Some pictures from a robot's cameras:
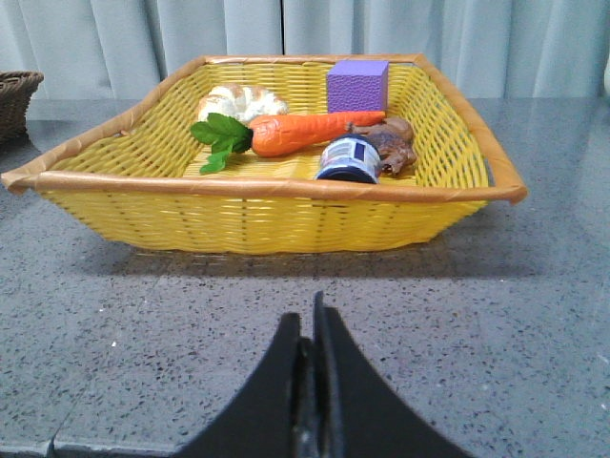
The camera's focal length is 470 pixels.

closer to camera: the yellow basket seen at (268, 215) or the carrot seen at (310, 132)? The yellow basket is the nearer one.
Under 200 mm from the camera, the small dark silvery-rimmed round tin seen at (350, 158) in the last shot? no
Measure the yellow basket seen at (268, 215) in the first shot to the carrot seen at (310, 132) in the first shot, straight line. About 211 mm.
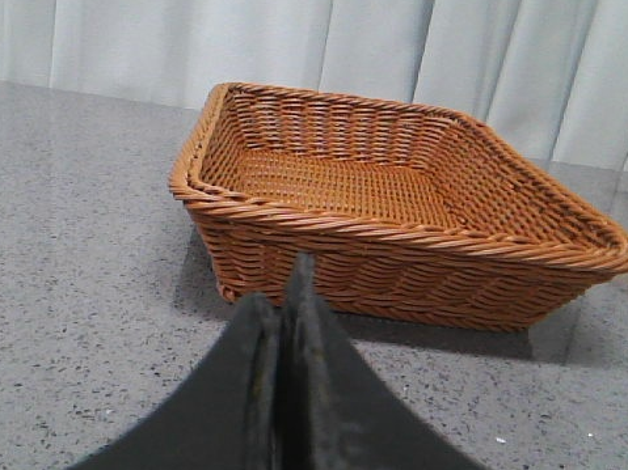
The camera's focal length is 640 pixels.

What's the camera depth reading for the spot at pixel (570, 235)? I'd estimate 385 mm.
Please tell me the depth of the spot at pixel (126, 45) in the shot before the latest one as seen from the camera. 725 mm from the camera.
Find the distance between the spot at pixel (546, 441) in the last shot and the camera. 284 mm.
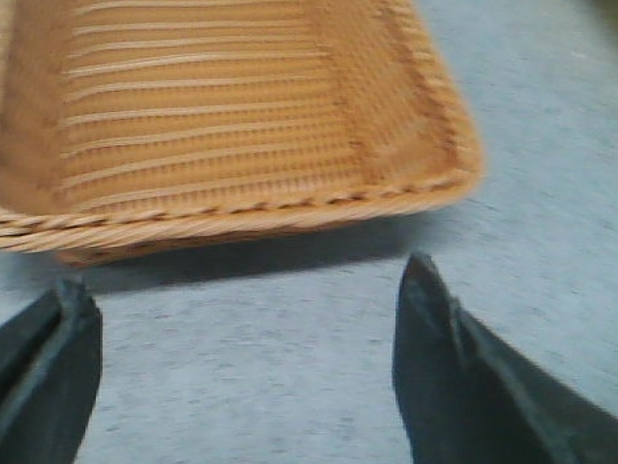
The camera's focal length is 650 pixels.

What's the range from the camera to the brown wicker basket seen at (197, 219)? Around 271 mm.
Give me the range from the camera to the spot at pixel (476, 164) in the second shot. It's about 526 mm away.
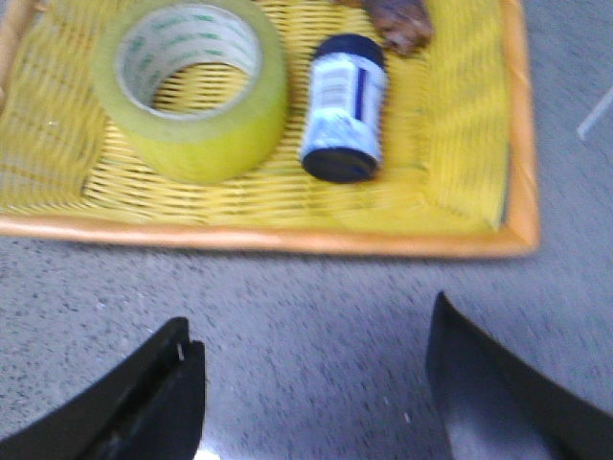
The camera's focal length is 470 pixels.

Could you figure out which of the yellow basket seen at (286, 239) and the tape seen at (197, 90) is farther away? The tape.
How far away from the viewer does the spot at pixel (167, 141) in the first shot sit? 446 mm from the camera.
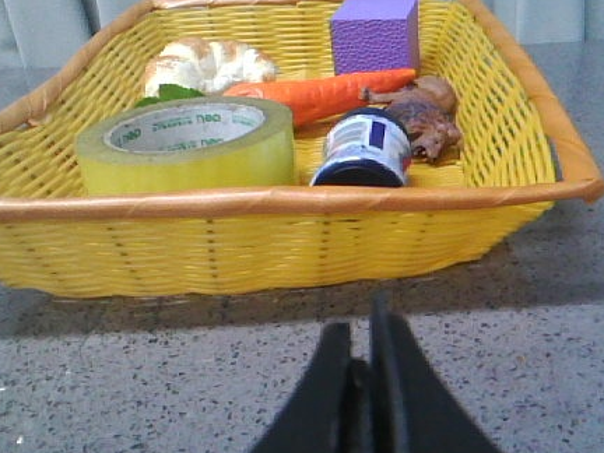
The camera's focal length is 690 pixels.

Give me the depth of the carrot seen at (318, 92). About 465 mm.
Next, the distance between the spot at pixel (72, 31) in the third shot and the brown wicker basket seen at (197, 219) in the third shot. Around 227 mm.
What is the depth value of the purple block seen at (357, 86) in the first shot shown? Roughly 495 mm.
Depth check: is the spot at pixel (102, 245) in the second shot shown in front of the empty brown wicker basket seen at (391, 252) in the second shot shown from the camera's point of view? no
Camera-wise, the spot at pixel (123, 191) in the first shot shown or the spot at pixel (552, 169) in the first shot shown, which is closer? The spot at pixel (123, 191) in the first shot shown is closer.
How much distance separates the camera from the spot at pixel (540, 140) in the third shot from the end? Estimated at 422 mm.
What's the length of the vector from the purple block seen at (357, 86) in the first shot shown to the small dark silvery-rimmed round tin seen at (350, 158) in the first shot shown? Around 203 mm, point to point.
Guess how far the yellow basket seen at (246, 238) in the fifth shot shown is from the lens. Looks like 274 mm.
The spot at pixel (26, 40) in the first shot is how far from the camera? Close to 740 mm.
